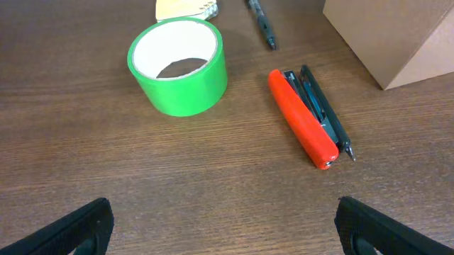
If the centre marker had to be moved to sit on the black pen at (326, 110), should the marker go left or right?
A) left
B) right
B) right
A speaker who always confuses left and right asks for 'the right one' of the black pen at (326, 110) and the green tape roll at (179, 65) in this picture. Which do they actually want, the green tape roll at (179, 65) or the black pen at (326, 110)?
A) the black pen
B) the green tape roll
B) the green tape roll
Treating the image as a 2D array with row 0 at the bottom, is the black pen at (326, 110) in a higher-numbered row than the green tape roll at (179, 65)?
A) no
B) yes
A) no
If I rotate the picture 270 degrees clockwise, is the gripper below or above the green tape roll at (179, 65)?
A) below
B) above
B) above
